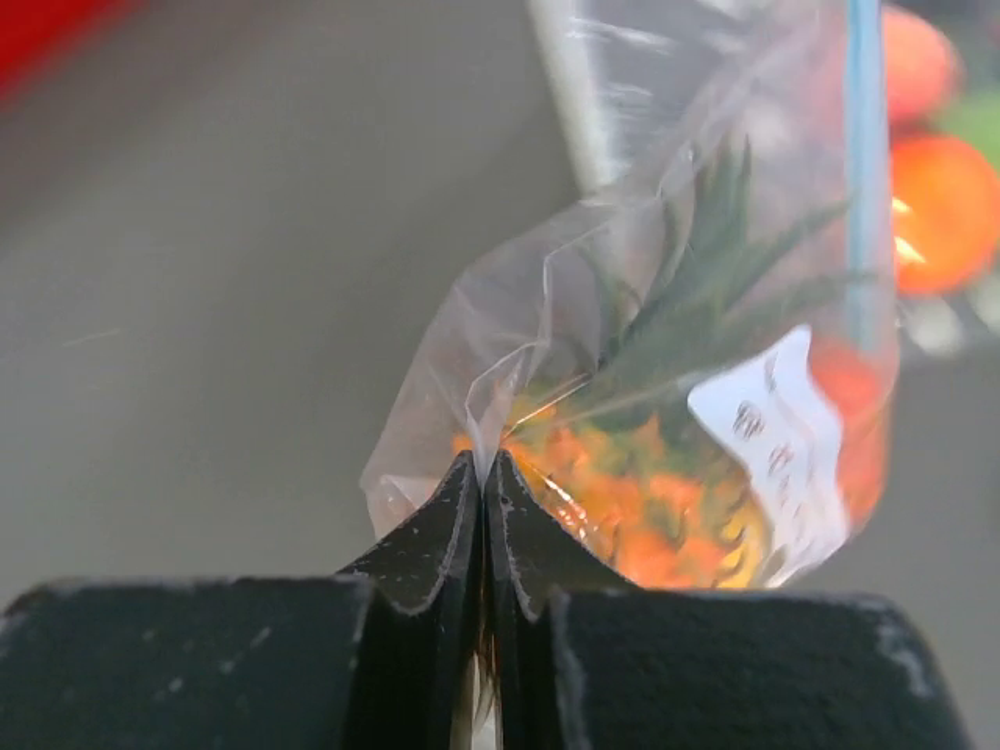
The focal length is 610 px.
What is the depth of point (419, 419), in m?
0.29
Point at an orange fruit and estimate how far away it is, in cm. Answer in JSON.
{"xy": [946, 186], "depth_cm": 27.2}
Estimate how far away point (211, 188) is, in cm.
27.9
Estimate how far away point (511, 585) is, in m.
0.07
